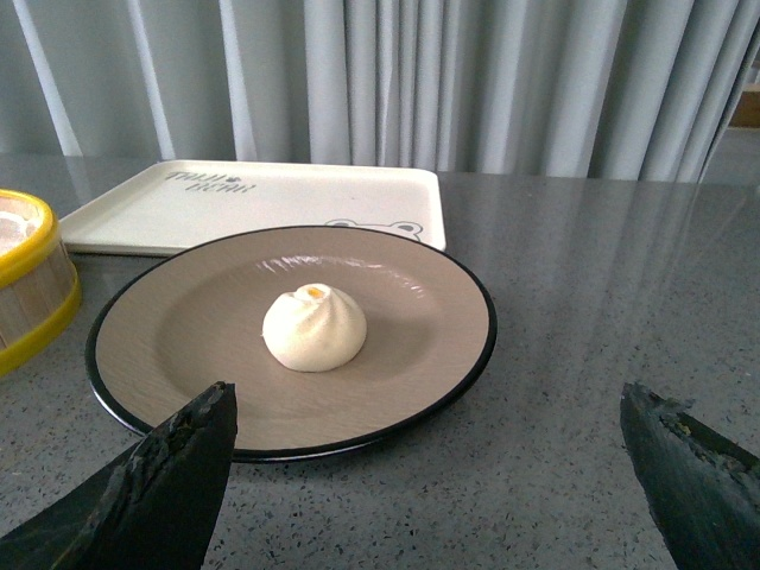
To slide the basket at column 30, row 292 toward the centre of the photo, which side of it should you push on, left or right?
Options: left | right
left
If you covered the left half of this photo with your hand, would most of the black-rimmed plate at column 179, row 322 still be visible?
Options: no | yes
no
